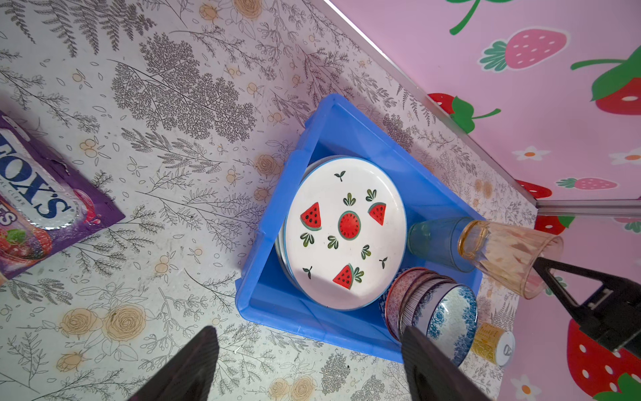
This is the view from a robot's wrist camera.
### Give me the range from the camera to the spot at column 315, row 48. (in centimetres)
~34.8 cm

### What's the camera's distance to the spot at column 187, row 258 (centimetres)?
~28.3 cm

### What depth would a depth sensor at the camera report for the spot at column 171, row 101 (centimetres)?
~27.1 cm

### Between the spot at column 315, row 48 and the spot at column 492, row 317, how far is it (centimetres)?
~71.2 cm

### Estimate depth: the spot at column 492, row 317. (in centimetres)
~57.6 cm

